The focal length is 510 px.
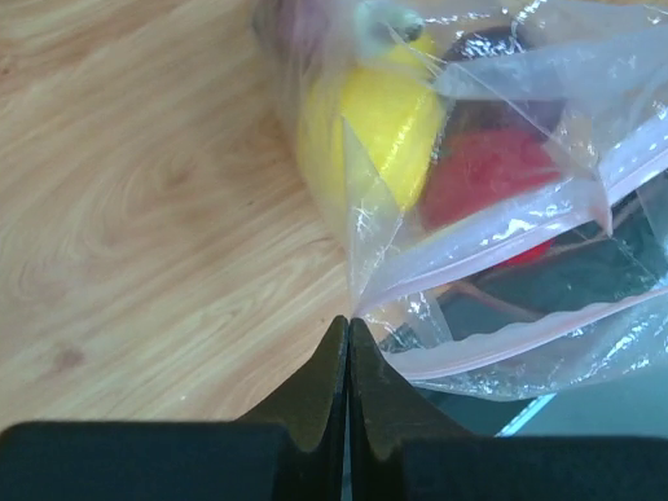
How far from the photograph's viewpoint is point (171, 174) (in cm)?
31.7

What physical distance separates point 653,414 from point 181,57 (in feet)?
1.672

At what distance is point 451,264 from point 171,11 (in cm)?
25.6

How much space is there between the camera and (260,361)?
34.3 cm

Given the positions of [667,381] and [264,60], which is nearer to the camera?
[264,60]

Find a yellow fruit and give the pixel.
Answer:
(369, 140)

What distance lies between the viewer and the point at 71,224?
301 millimetres

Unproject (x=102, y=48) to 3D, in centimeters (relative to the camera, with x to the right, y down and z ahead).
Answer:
(-13.5, -11.8, 29.9)

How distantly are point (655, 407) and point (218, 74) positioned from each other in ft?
1.594

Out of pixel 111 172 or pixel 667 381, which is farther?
pixel 667 381

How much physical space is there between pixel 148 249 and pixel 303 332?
0.116m

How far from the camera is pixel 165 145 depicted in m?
0.314

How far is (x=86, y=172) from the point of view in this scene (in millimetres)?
301

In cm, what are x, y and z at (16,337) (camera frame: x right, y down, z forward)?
(-18.4, 5.0, 29.5)

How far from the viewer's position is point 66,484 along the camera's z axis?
3.1 centimetres

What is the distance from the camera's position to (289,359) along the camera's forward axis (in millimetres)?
350

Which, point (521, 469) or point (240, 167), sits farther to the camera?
point (240, 167)

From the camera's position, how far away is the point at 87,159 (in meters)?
0.301
